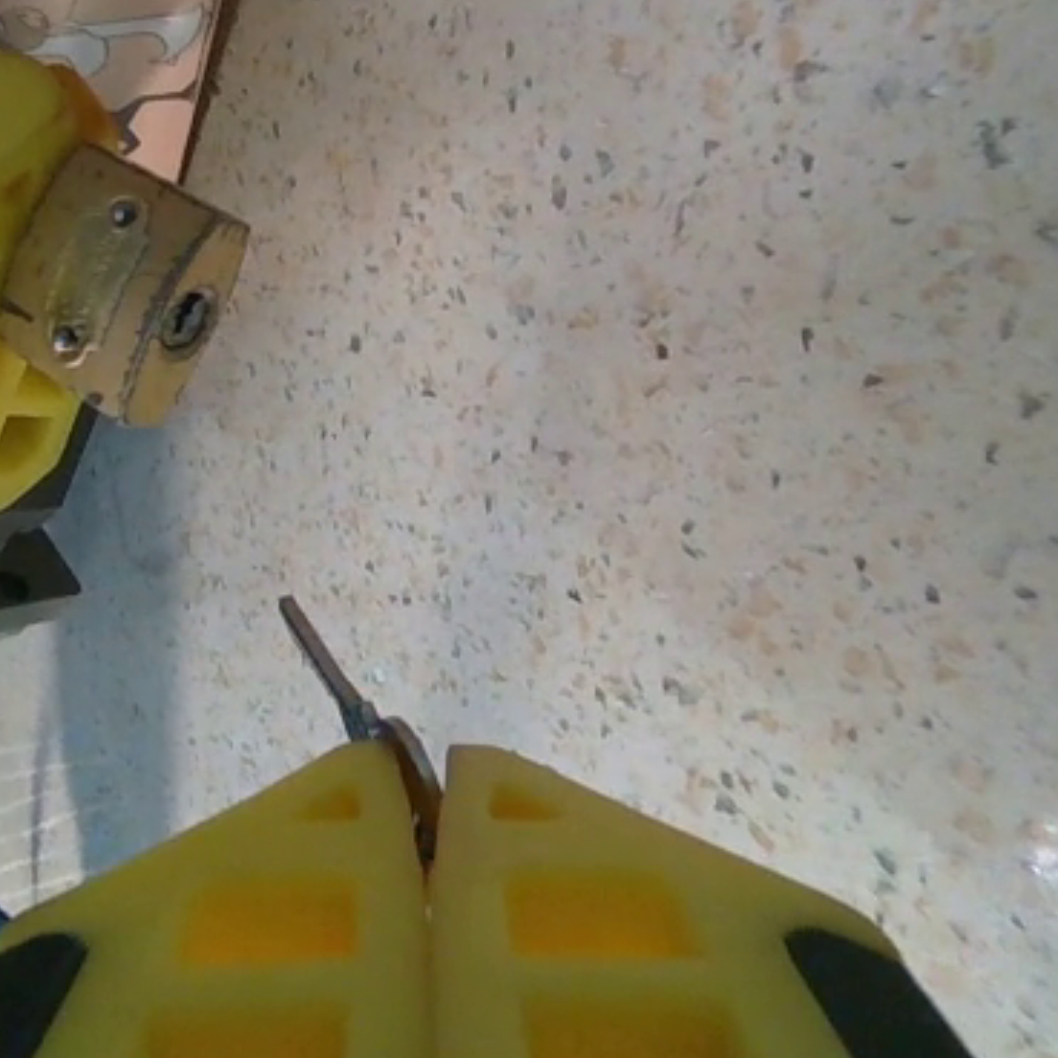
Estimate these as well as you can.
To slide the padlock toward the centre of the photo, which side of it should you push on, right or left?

left

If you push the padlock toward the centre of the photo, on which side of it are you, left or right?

left

